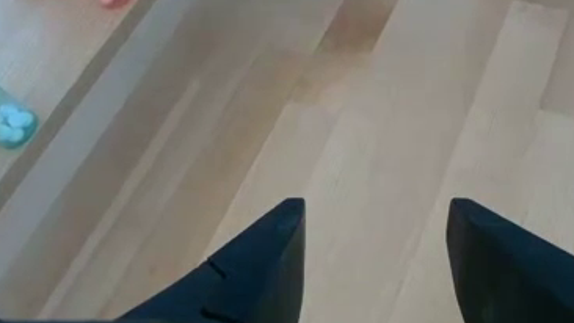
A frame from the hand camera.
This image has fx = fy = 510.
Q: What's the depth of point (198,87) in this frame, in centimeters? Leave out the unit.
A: 45.0
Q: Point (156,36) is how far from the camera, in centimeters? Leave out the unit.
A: 48.9
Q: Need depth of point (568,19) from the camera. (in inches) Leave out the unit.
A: 15.5
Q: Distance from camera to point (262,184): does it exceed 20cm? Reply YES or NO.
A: YES.
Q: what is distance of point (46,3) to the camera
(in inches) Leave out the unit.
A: 12.4
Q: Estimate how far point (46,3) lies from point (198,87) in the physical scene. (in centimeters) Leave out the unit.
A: 15.5
